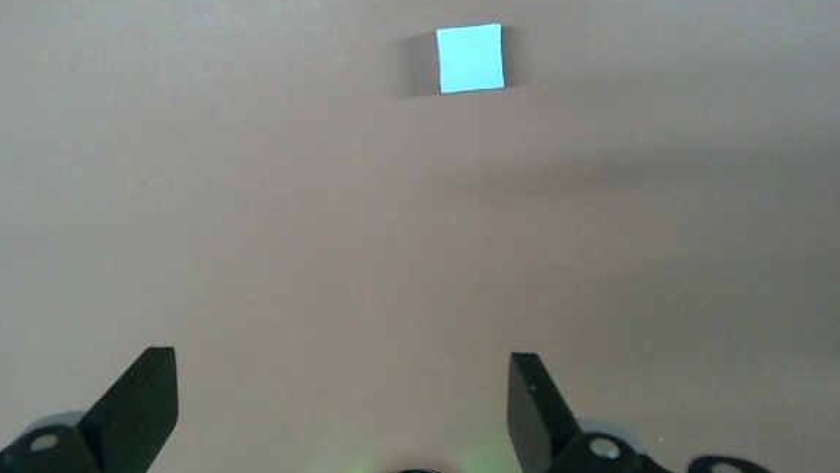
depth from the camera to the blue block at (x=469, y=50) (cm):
52.9
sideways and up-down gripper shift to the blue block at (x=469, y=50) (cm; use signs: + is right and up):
[9.5, 14.4]
